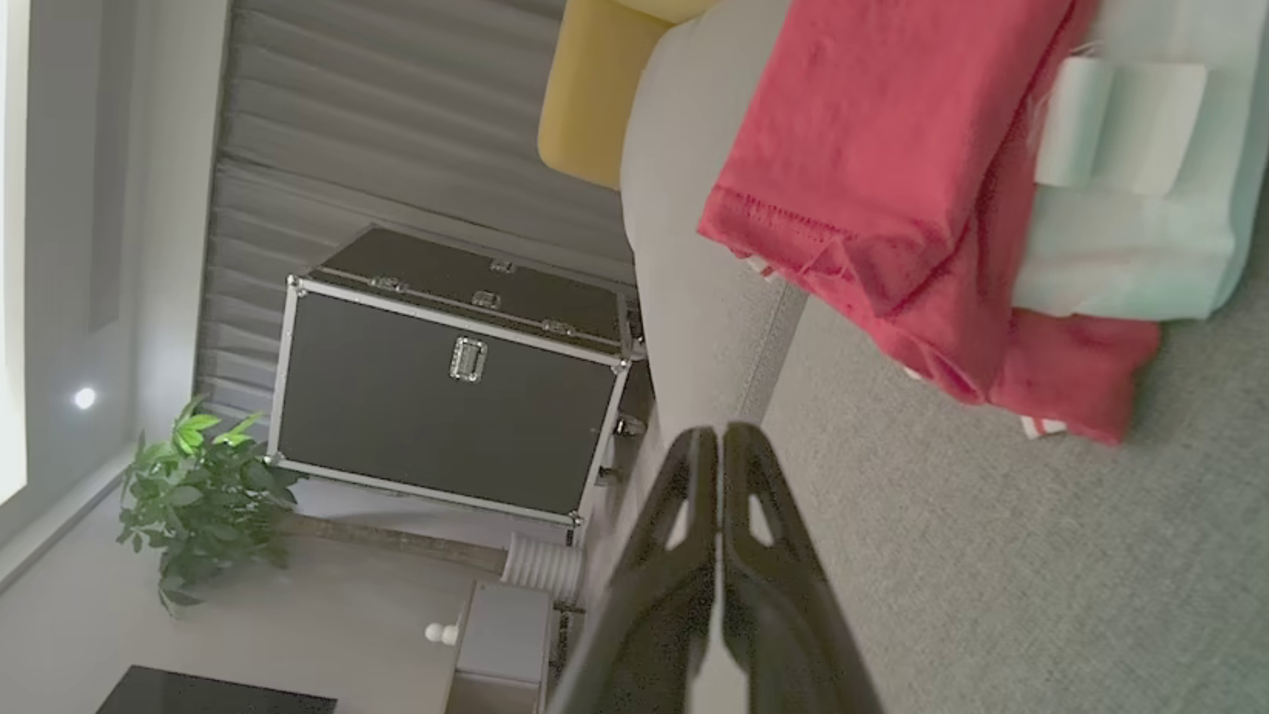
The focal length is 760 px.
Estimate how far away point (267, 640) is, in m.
3.016
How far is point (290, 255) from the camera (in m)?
3.590
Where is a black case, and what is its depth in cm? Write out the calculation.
Location: (454, 349)
Endpoints: (283, 337), (618, 406)
Apparent size = sqrt((618 - 283)^2 + (406 - 337)^2) = 342 px
Physical size ≈ 117.5 cm
Depth = focal length * physical size / apparent size = 760 * 117.5 / 342 = 261.1 cm
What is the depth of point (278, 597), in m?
3.225
